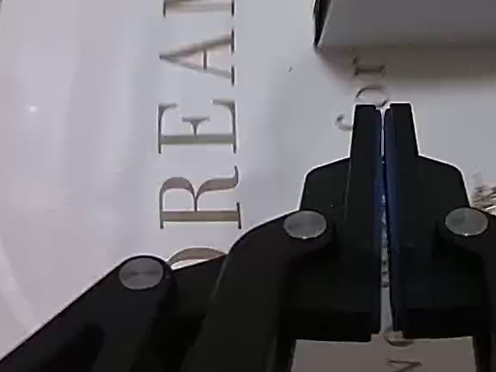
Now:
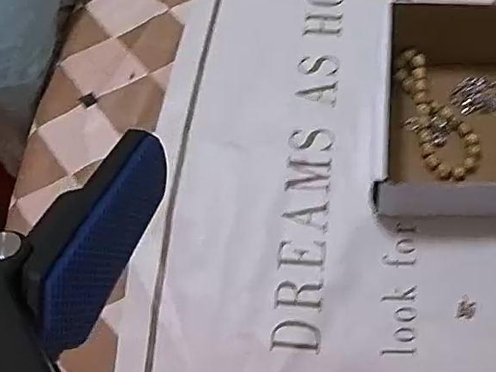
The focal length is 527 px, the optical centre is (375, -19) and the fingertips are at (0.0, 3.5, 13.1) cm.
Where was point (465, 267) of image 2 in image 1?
[470, 122]
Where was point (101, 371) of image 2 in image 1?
out of view
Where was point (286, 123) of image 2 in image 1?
out of view
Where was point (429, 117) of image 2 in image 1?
out of view
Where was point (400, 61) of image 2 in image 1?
out of view
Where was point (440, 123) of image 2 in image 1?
out of view
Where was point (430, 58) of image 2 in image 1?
out of view
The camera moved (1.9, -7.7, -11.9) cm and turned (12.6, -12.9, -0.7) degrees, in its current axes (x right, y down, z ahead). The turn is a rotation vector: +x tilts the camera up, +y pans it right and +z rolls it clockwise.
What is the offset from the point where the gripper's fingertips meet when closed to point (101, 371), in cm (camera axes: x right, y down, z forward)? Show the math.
Same point in image 1: out of view, so can't triangulate
Depth ≈ 21.5 cm
Right of the camera ≈ -16.2 cm
Down from the camera ≈ 23.0 cm
From the fingertips = (right, down, depth) − fingertips = (-16.2, 23.0, 21.5) − (0.0, 3.5, 13.1) = (-16.2, 19.5, 8.4) cm
Between the fingers? no
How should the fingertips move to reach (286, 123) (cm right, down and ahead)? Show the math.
Same point in image 1: out of view, so can't triangulate
Depth ≈ 33.9 cm
Right of the camera ≈ -5.9 cm
Down from the camera ≈ 9.5 cm
From the fingertips = (right, down, depth) − fingertips = (-5.9, 9.5, 33.9) − (0.0, 3.5, 13.1) = (-5.9, 6.0, 20.8) cm
Between the fingers? no
